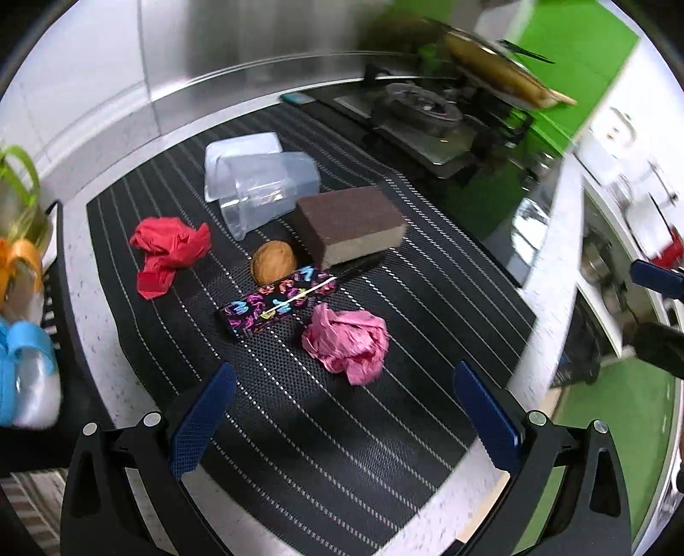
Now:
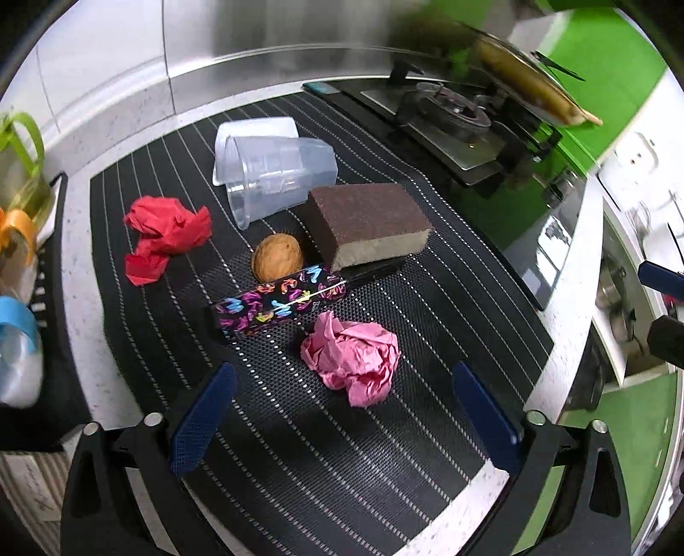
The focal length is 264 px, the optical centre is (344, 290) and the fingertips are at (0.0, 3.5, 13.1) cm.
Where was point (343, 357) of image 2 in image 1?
[338, 339]
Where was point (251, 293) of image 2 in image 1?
[254, 295]
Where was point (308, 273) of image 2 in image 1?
[302, 273]
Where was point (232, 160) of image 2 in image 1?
[224, 178]
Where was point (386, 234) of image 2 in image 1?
[367, 232]
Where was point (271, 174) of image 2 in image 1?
[260, 188]
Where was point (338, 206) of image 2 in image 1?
[323, 212]
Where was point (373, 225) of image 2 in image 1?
[355, 226]
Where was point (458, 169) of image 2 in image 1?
[432, 164]
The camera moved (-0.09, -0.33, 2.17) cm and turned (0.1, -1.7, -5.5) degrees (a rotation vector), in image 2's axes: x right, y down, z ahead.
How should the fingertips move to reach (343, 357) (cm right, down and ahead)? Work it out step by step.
Same point in image 1: (338, 339)
Lens distortion: small
Corrected for the turn = (338, 339) rotated by (-0.1, 1.7, 5.5) degrees = (341, 339)
Parallax in y = 339 - 357 = -18 px
Pixels from centre = 339 - 290 = 49 px
Depth = (focal length * move down - pixels from centre * move ahead) / parallax = (264 * (-0.33) - 49 * 2.17) / (-18) = (-87.12 - 106.33) / (-18) = -193.45 / (-18) = 10.7 cm
Right of the camera = (x - centre x) * depth / focal length = (343 - 344) * 10.7 / 264 = 0.0 cm
Down from the camera = (y - centre y) * depth / focal length = (357 - 290) * 10.7 / 264 = 2.7 cm
From the fingertips = (right, down, depth) - fingertips = (0.0, 2.7, 10.7) - (0.0, 3.5, 13.1) = (0.0, -0.8, -2.4) cm
If I closed now, would that point be between the fingertips? maybe
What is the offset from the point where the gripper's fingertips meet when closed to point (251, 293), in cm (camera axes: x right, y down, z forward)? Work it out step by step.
Same point in image 1: (254, 295)
Lens distortion: small
Corrected for the turn = (254, 295) rotated by (-0.1, 1.7, 5.5) degrees = (263, 287)
Parallax in x = 263 - 251 = 12 px
Pixels from centre = 263 - 344 = -81 px
Depth = (focal length * move right - pixels from centre * move ahead) / parallax = (264 * (-0.09) - (-81) * 2.17) / 12 = (-23.76 - (-175.77)) / 12 = 152.01 / 12 = 12.7 cm
Right of the camera: about -4.7 cm
Down from the camera: about 0.1 cm
From the fingertips = (right, down, depth) - fingertips = (-4.7, 0.1, 12.7) - (0.0, 3.5, 13.1) = (-4.7, -3.4, -0.4) cm
If I closed now, would that point be between the fingertips? no
